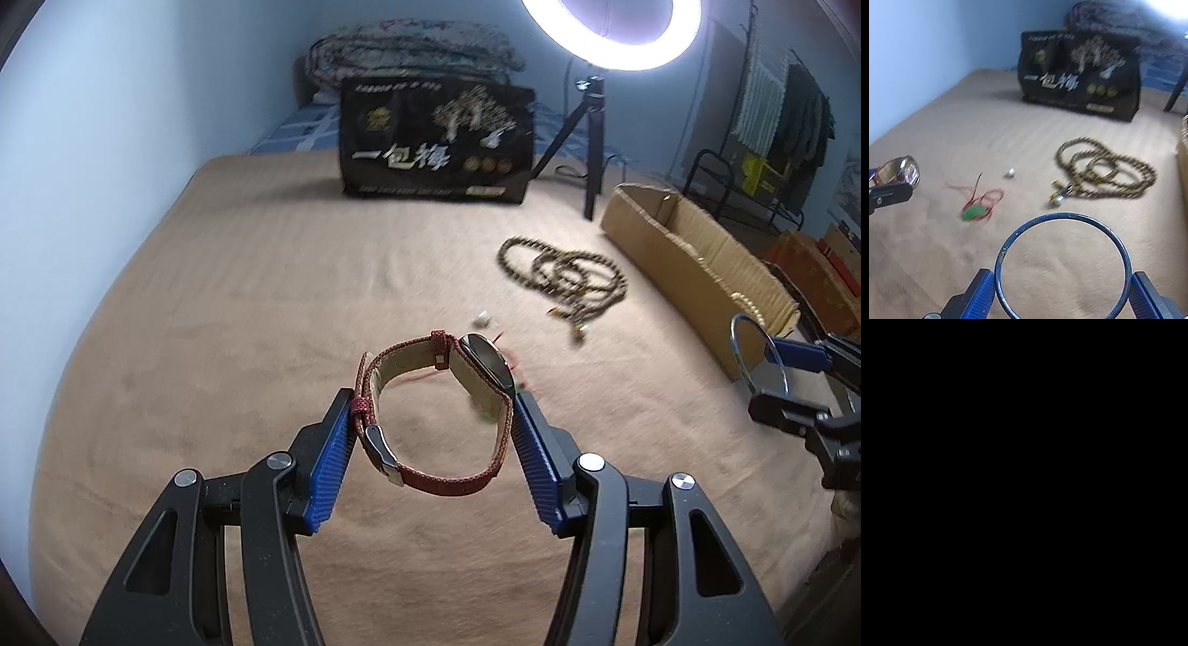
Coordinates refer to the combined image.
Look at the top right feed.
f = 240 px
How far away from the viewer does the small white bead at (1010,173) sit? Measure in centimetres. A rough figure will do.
Around 30 cm.
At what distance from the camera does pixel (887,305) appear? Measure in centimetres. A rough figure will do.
Roughly 18 cm.
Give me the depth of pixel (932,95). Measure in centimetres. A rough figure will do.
Pixel (932,95) sits about 63 cm away.
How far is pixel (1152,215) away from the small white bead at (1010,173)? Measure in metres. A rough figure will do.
My estimate is 0.18 m.
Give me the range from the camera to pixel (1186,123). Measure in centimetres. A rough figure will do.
That's 25 cm.
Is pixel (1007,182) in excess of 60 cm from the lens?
no
